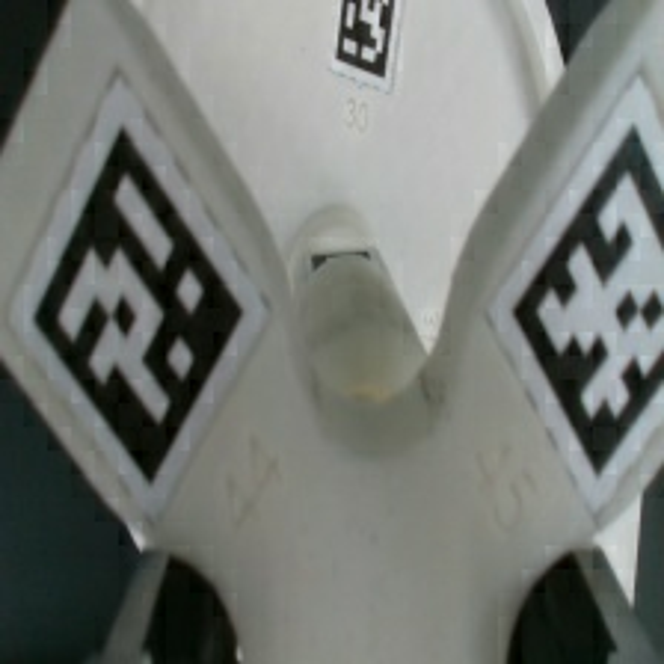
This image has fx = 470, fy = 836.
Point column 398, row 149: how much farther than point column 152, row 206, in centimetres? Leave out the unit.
14

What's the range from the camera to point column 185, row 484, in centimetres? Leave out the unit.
7

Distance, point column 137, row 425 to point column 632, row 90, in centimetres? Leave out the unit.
7

